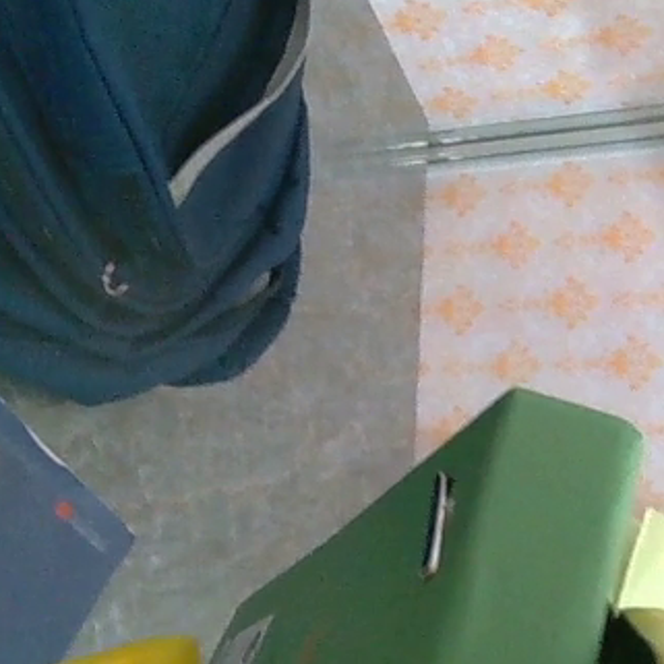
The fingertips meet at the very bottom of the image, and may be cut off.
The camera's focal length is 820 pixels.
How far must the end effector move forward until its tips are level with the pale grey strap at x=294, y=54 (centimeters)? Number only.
30.7
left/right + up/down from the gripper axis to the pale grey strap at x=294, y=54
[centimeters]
left 4.9, then up 3.4
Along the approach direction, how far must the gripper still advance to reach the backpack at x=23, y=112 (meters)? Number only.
0.156
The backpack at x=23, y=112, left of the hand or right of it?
left
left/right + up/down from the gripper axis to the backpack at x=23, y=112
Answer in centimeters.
left 10.4, then up 3.5
